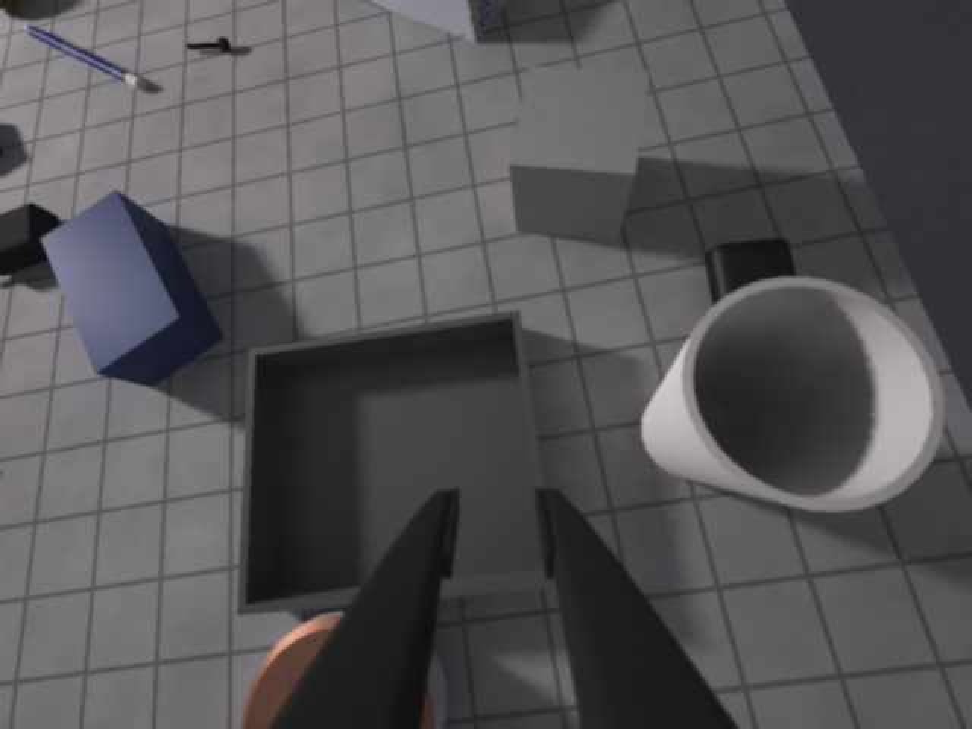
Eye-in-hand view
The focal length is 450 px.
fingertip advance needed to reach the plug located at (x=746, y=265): 0.14 m
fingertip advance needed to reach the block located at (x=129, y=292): 0.15 m
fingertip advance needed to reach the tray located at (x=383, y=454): 0.12 m
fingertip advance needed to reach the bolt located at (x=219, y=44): 0.28 m
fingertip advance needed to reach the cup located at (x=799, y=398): 0.06 m
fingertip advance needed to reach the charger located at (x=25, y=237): 0.20 m
